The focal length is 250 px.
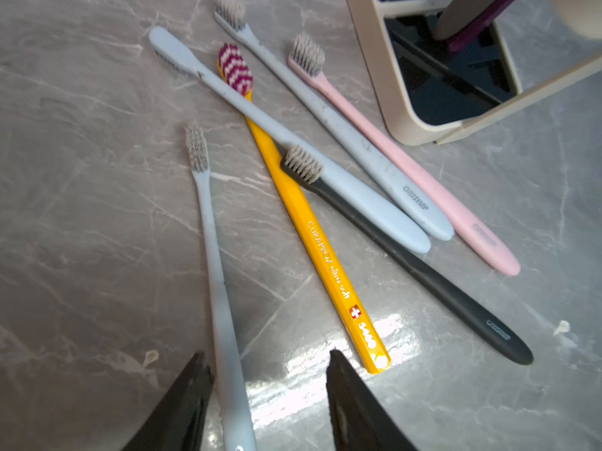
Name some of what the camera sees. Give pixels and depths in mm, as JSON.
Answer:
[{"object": "yellow brush", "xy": [323, 241], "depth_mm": 137}, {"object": "pale blue-grey toothbrush", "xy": [217, 273], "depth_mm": 127}]

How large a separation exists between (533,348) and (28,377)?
27.7 cm

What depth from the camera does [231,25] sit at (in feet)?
0.445

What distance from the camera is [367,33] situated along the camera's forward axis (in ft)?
0.519

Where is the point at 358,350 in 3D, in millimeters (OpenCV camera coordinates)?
(29, 62, 140)

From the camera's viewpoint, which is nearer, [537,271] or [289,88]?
[289,88]

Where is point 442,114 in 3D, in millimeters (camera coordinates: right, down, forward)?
(80, -61, 157)

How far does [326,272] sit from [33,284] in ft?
0.466

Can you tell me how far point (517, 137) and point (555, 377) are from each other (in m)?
0.145

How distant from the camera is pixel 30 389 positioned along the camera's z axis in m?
0.101

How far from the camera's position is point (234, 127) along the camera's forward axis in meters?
0.138

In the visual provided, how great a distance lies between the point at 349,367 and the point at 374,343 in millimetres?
59

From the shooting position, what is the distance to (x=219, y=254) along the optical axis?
12.9 cm

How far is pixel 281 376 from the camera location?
5.25 inches

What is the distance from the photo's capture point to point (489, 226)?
0.584ft

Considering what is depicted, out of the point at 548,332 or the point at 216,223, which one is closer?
the point at 216,223

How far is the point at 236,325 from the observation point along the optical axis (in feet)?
0.423
